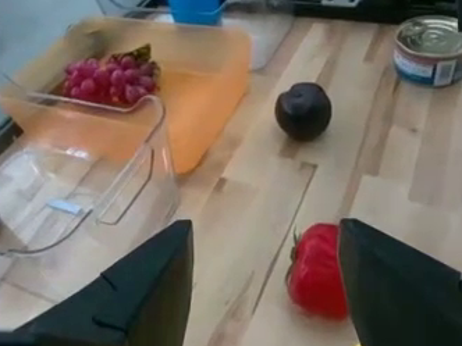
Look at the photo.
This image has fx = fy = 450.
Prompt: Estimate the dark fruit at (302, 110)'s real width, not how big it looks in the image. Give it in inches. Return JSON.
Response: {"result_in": 2.2}

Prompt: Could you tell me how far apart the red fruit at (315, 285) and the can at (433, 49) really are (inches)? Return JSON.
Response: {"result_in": 12.8}

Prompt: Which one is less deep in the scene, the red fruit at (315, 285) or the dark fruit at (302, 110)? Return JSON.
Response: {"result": "red fruit"}

